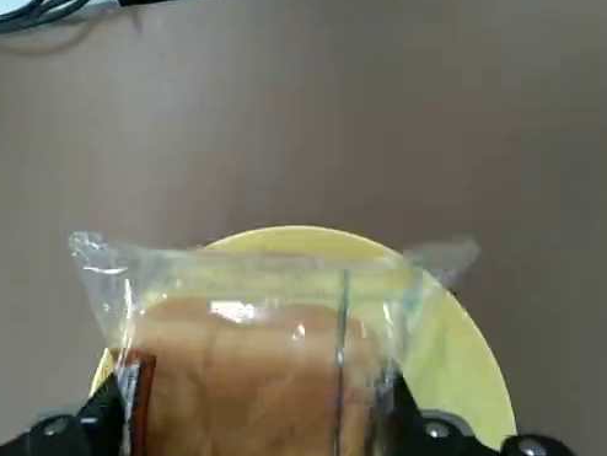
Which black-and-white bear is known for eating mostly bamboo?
The giant panda
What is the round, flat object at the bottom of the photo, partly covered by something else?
It is a yellow plate.
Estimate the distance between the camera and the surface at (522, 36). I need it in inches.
10.4
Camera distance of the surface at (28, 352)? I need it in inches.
9.4
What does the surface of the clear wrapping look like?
Shiny and crinkled
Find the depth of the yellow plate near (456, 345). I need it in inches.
8.5
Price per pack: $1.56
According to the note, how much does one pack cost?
One pack costs $1.56.
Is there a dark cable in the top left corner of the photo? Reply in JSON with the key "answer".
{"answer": "yes"}
